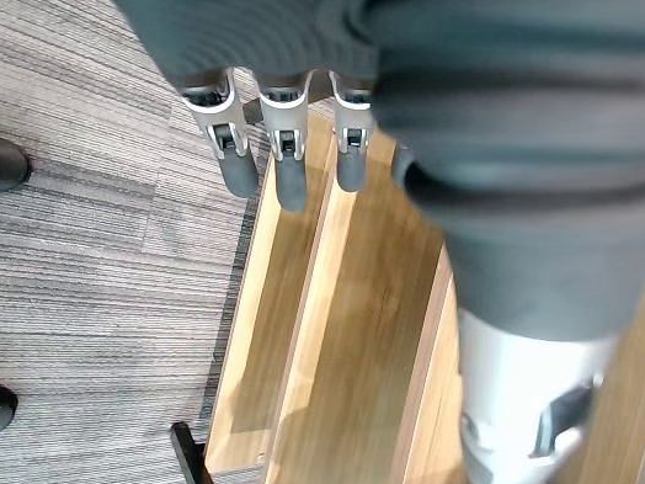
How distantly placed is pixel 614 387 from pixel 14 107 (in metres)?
0.704

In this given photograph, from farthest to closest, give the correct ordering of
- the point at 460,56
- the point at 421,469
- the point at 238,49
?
the point at 421,469 > the point at 238,49 > the point at 460,56

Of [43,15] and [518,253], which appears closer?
[518,253]

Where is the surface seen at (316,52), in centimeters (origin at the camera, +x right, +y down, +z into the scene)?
(-0.1, -3.7, 7.3)

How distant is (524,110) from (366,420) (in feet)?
1.430

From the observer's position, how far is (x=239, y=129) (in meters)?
0.139

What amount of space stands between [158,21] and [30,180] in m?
0.512

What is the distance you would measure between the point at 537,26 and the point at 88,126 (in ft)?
1.843

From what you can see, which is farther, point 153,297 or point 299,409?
point 153,297

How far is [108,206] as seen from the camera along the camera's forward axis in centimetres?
50.7

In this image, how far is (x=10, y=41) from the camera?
436 mm

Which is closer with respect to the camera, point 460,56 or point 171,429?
point 460,56

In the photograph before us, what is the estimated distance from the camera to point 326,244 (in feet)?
1.227

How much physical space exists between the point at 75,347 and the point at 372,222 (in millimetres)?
440

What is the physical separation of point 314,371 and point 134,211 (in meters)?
0.340

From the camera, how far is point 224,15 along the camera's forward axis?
0.218ft

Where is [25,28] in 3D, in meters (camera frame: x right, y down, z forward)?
(-0.350, -0.250, 0.441)

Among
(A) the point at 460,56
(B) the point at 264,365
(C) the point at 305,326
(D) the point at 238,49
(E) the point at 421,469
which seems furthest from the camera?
(B) the point at 264,365

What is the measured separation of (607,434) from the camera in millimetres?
327

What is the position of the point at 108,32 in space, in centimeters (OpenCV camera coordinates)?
(-27.3, -26.7, 48.2)

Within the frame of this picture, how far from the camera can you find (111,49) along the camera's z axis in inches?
19.09

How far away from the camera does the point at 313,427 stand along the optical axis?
0.388 m

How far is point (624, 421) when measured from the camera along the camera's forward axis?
31.8cm
